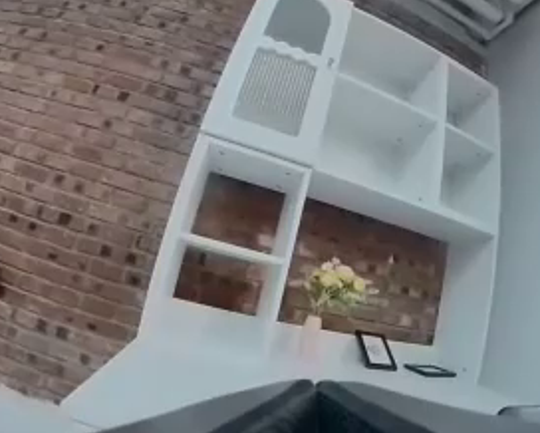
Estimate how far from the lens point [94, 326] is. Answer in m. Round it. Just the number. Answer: 0.87
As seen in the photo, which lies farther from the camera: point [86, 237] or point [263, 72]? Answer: point [86, 237]
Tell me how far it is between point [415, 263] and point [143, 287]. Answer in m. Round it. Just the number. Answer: 1.01
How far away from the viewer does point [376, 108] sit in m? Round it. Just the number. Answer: 0.92
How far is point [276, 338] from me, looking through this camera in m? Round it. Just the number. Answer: 0.87
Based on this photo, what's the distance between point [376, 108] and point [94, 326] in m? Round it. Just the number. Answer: 1.15
